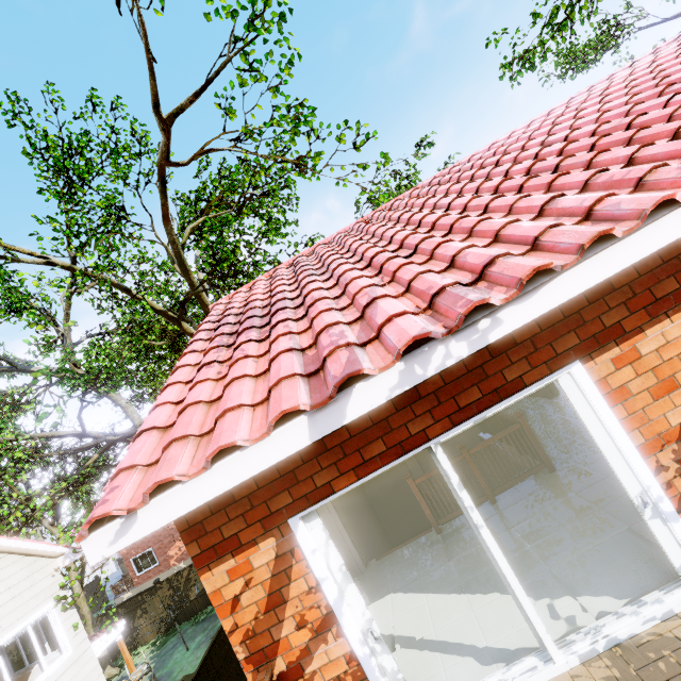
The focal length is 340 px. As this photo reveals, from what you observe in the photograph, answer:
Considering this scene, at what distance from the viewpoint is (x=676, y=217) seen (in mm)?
2496

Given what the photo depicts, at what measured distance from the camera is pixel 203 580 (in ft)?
10.4

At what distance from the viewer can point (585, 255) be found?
2.55 meters

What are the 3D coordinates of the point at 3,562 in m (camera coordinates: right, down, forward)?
(-8.47, 5.58, 8.56)

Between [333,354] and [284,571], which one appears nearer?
[333,354]

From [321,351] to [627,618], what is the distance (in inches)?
135

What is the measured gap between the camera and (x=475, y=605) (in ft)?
12.9

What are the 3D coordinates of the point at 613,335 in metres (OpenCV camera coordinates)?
(2.45, -0.04, 3.06)

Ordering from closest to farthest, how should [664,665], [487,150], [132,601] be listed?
[664,665]
[487,150]
[132,601]

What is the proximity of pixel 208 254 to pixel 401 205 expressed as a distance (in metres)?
5.96

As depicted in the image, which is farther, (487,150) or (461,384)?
(487,150)

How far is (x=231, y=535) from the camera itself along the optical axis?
3193 mm

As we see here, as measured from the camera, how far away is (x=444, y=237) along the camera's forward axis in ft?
14.2

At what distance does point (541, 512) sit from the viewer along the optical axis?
4852mm

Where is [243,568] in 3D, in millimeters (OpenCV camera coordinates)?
(-904, 2118, 3160)

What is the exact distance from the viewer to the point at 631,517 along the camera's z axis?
394 cm

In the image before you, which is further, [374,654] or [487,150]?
[487,150]

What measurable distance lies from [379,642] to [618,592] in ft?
7.56

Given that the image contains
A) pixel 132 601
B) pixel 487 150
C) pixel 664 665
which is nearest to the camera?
pixel 664 665

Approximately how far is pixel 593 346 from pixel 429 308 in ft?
5.04

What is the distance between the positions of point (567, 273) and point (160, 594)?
2326 centimetres

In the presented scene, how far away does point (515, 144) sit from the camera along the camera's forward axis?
630cm

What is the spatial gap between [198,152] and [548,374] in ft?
31.0
